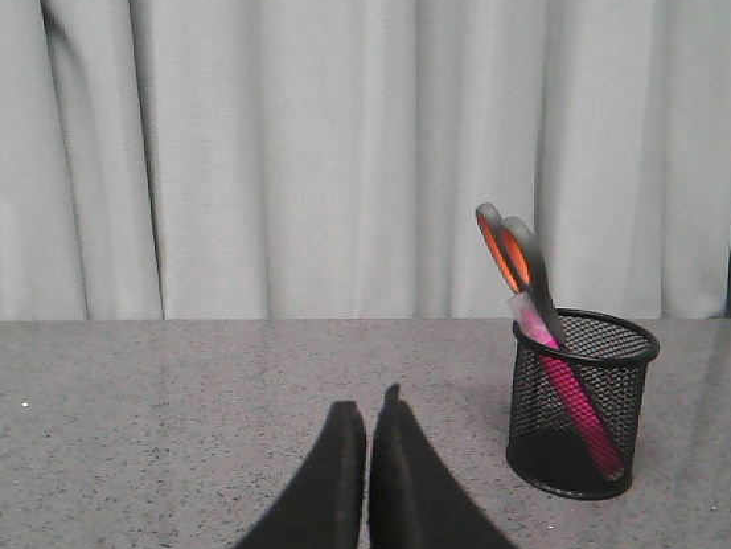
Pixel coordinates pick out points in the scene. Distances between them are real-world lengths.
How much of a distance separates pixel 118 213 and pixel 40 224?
0.234ft

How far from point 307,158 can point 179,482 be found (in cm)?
36.2

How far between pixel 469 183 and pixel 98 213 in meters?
0.367

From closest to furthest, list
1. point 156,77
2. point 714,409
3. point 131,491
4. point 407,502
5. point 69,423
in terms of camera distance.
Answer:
point 407,502 → point 131,491 → point 69,423 → point 714,409 → point 156,77

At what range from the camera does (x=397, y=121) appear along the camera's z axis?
0.629 meters

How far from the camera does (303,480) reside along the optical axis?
8.4 centimetres

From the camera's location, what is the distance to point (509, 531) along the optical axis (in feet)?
1.233

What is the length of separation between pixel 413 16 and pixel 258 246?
26.8 centimetres

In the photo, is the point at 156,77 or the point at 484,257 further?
the point at 484,257

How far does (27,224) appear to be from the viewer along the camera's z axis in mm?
617

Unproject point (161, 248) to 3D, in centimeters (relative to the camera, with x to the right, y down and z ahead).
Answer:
(-20.1, -2.6, 64.8)

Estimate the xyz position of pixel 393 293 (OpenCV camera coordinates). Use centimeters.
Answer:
(3.0, 2.0, 69.1)

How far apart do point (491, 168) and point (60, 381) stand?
44.0 cm

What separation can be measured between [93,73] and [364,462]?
1.920 feet

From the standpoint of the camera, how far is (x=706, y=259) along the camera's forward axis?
761 mm

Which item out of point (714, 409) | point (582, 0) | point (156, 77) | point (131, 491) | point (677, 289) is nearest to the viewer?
point (131, 491)

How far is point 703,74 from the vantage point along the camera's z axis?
0.690 m

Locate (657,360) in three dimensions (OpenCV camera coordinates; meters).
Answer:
(0.276, 0.081, 0.620)

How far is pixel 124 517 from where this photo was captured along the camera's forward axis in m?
0.374

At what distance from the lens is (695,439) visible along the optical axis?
48.2 cm

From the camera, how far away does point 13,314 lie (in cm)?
64.6

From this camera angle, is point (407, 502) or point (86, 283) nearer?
point (407, 502)
